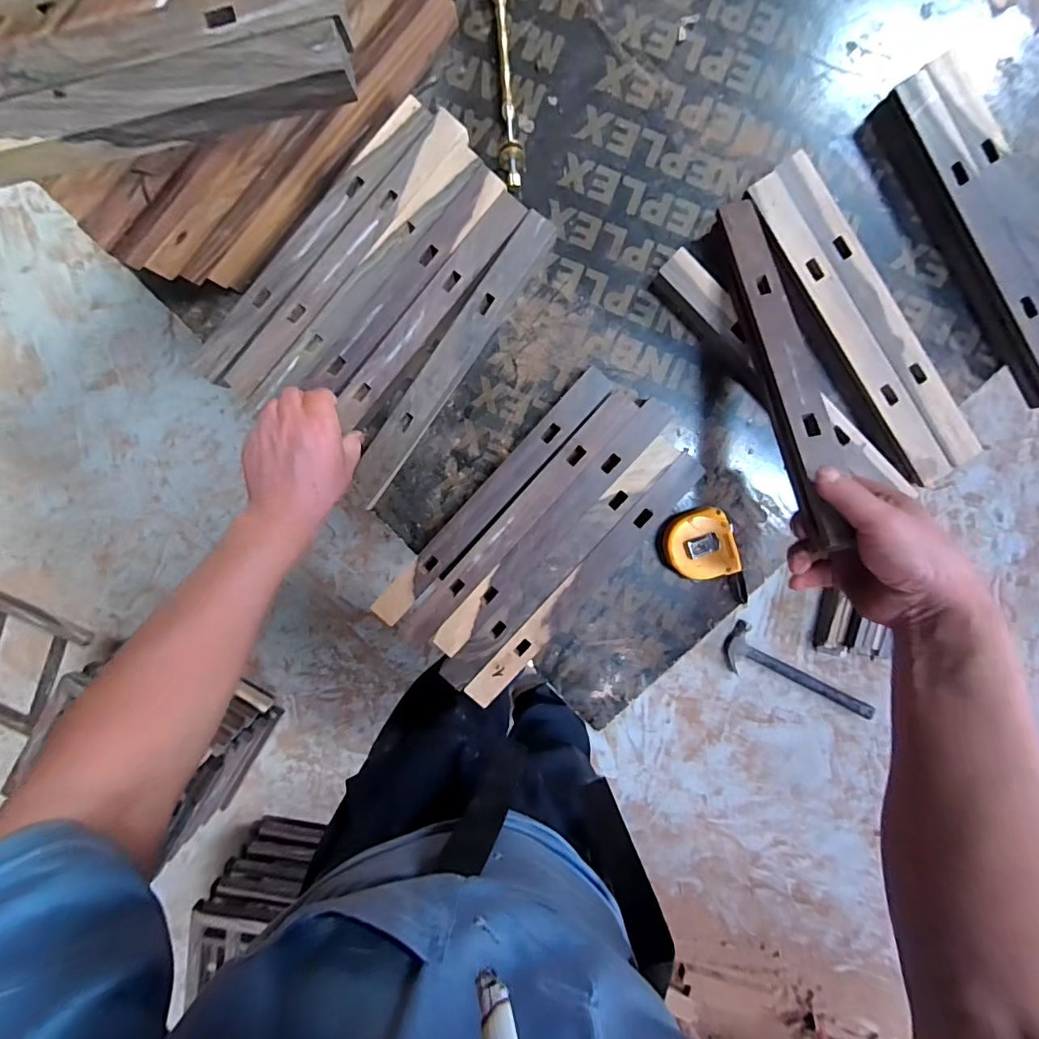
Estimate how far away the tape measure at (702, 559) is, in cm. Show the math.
Endpoints: (667, 519), (746, 603)
Physical size ≈ 11.7 cm
Size in the image = √((746 - 667)² + (603 - 519)²) = 115 px
Focal length ≈ 490 px
Distance = focal length × physical size / size in the image = 490 × 11.7 / 115 = 49.9 cm
